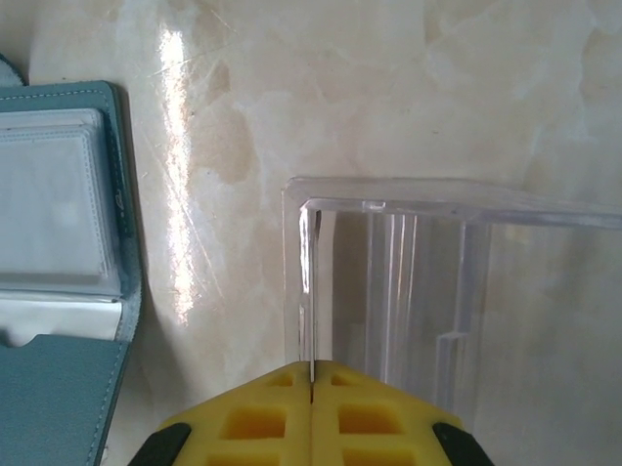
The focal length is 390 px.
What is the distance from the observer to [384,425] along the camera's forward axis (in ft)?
0.231

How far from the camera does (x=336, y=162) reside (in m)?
0.128

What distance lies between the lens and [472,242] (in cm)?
12.3

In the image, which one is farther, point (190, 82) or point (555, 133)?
point (190, 82)

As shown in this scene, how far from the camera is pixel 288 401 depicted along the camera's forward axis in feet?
0.232

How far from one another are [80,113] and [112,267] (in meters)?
0.057

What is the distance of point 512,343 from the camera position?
0.127 meters

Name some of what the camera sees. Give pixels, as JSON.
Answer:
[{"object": "clear plastic box", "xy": [419, 282]}]

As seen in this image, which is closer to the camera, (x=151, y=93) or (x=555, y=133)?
(x=555, y=133)

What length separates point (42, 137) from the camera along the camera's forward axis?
5.45 inches

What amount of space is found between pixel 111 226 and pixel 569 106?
157 millimetres

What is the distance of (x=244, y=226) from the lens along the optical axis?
0.459 ft

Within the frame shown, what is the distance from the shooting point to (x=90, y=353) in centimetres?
14.6

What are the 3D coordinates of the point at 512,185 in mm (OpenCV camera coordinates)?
(62, -15, 118)

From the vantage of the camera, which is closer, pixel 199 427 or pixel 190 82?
pixel 199 427

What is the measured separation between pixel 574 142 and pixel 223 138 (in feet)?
0.363

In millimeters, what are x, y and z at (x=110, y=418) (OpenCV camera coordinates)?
(-72, 67, 136)

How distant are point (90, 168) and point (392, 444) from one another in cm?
13.3
